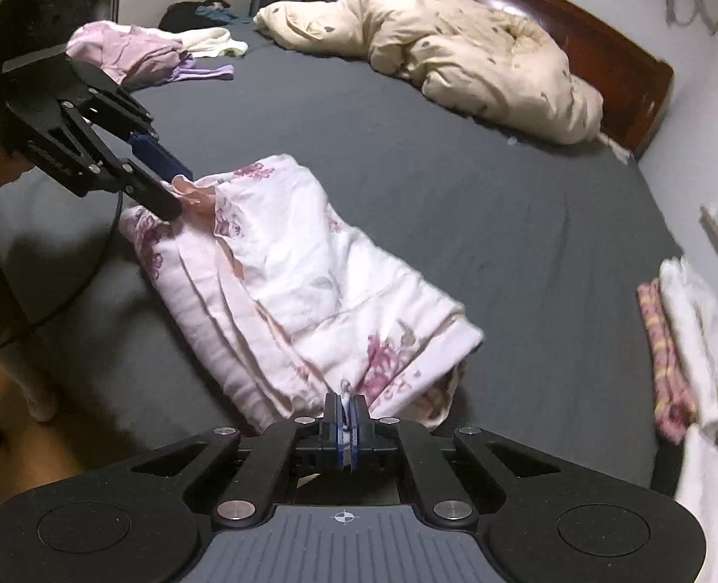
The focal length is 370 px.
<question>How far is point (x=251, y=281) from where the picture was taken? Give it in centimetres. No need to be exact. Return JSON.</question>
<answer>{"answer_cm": 20}</answer>
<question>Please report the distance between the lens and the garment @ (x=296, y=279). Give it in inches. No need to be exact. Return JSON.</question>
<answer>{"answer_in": 8}</answer>
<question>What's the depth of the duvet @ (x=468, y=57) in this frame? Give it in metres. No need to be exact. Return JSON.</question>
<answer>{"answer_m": 0.65}</answer>
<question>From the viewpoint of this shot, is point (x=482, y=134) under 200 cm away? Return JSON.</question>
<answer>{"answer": true}</answer>
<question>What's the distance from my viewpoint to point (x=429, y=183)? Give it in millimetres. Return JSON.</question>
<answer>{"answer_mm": 437}</answer>
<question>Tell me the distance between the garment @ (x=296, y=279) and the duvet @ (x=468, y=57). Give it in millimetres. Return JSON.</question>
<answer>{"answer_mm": 720}</answer>
